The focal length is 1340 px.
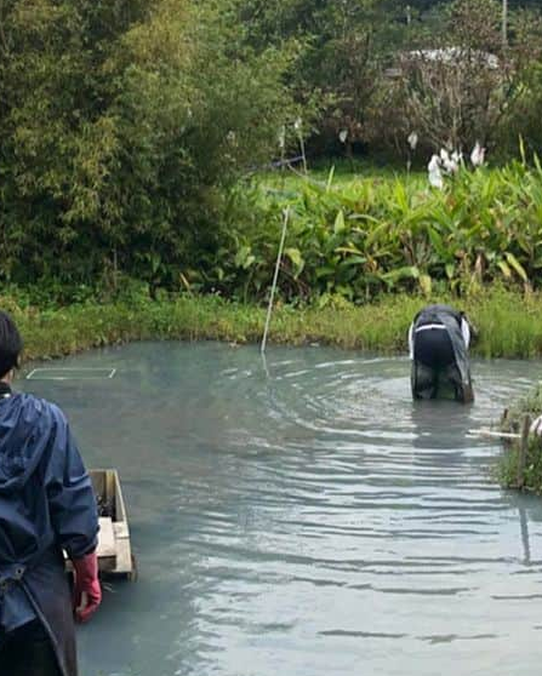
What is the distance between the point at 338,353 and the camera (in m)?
12.8

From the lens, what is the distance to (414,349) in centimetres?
1038

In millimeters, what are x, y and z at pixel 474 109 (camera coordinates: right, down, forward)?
(3856, -4326, 25192)

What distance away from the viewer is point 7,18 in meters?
13.8

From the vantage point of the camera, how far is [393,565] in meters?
7.04

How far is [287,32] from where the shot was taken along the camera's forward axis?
30.8 m

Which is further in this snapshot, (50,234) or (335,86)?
(335,86)

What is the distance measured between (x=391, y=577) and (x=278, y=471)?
2122mm

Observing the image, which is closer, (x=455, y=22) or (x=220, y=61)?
(x=220, y=61)

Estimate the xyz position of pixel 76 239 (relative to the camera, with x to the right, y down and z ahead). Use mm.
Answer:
(-2093, -1066, 14347)

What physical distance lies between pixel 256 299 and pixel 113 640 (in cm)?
891

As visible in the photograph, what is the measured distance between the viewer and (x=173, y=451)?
941 centimetres

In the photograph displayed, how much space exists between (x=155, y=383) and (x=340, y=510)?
396cm

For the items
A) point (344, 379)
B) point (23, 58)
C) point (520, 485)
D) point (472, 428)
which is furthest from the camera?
point (23, 58)

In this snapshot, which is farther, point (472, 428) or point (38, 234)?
point (38, 234)

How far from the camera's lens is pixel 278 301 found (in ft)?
48.1

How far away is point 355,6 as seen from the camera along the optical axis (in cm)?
3077

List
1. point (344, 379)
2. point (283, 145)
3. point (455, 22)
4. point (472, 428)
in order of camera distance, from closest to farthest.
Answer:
point (472, 428), point (344, 379), point (283, 145), point (455, 22)

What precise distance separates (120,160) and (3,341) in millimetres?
10893

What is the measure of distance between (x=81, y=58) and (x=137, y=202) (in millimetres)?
1663

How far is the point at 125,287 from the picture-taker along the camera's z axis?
14.5 m

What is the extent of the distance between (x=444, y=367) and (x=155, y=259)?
5148 millimetres

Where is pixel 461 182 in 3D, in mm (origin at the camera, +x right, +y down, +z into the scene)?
(2262, -1858, 15918)
